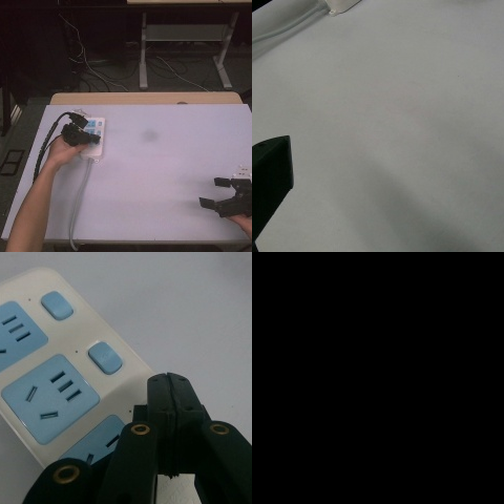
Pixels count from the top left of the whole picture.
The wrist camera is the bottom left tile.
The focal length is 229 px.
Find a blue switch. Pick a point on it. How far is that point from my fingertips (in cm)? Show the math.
Where the fingertips would meet: pixel (164, 393), depth ≈ 11.4 cm
Blue switch: pixel (104, 358), depth ≈ 12.0 cm
Ahead = object depth − fingertip depth = 12.0 − 11.4 = 0.6 cm
Right of the fingertips ≈ -3.1 cm
Down from the fingertips ≈ -1.8 cm
Distance = √(ahead² + right² + down²) = √(0.6² + (-3.1)² + (-1.8)²) = 3.6 cm
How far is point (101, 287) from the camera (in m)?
0.176
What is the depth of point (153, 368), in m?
0.159
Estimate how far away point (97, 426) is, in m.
0.107
